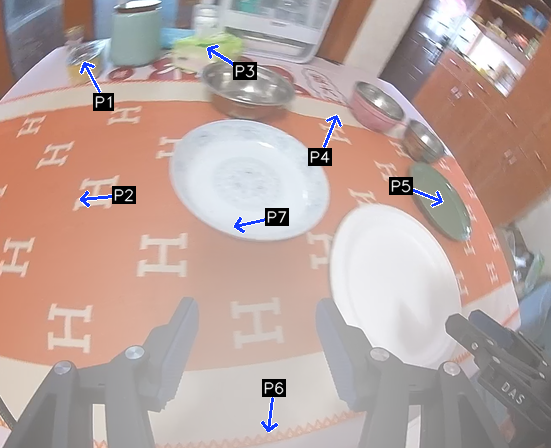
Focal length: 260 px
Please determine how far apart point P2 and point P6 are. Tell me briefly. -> The distance is about 298 mm.
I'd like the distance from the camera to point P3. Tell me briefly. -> 384 mm, roughly.
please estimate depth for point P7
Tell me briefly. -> I'd estimate 260 mm.
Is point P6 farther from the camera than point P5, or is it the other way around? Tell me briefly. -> Point P5 is the more distant one.
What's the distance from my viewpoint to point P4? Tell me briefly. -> Approximately 475 mm.
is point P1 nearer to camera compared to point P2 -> no
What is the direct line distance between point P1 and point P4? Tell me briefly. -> Best guess: 496 mm.
